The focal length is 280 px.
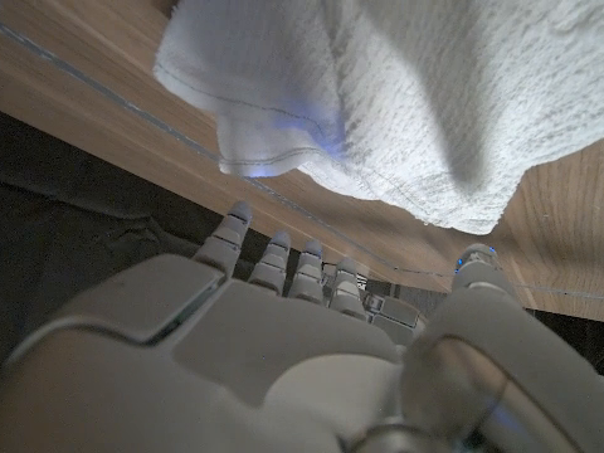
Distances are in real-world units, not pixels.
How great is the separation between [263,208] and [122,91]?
9.94 inches

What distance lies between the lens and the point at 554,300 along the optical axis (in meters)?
0.44

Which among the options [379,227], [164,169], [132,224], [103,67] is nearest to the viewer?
[103,67]

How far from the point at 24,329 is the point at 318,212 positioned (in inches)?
17.36

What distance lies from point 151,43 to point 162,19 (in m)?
0.03

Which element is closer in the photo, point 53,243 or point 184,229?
point 53,243

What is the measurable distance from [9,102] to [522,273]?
0.69 meters

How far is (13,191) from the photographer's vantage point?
16.89 inches

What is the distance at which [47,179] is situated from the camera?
0.45 meters

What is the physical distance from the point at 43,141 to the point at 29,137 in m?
0.01

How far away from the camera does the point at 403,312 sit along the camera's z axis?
352 mm

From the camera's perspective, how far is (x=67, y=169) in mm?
465

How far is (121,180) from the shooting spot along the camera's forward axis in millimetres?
510

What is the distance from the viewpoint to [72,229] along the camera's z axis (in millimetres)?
466

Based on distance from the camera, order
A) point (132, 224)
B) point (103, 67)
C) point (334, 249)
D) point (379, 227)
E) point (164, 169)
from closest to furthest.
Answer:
point (103, 67), point (379, 227), point (164, 169), point (132, 224), point (334, 249)

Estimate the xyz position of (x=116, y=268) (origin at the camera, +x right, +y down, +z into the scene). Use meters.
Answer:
(-0.305, 0.066, 0.500)

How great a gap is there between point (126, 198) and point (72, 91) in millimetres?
242

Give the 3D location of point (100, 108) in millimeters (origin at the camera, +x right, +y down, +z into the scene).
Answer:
(-202, -110, 312)

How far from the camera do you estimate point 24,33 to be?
228mm

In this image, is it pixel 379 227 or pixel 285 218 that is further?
pixel 285 218

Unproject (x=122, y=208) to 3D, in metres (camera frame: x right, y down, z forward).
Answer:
(-0.298, -0.027, 0.509)

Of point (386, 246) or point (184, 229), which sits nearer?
point (386, 246)

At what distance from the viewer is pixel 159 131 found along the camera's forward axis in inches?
12.59
